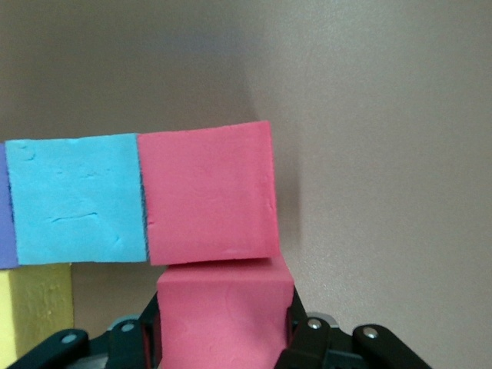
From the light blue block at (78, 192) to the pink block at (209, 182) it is 5.9 cm.
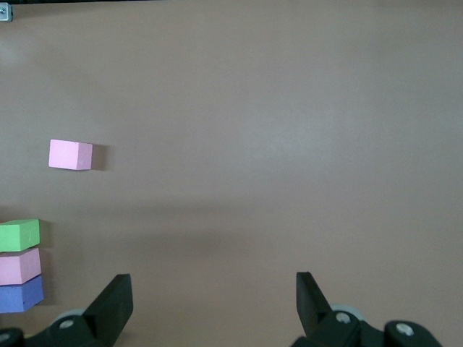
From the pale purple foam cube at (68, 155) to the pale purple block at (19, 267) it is 27.3 cm.
